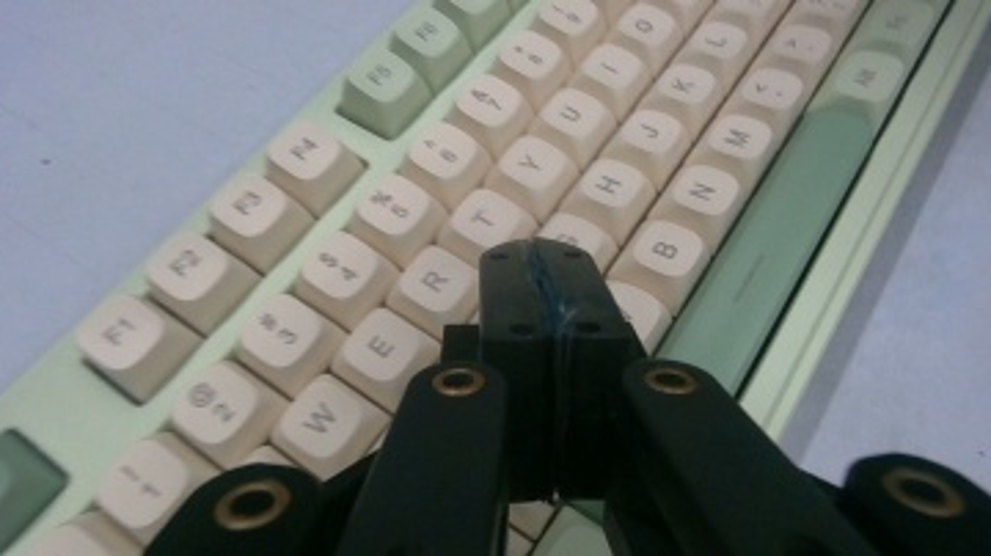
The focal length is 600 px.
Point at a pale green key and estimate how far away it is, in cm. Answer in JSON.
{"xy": [386, 92], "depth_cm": 14.9}
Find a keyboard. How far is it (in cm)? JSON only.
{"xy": [689, 136], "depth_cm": 14.8}
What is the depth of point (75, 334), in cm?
12.2
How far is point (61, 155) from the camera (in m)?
0.203
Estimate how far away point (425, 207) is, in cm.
13.6
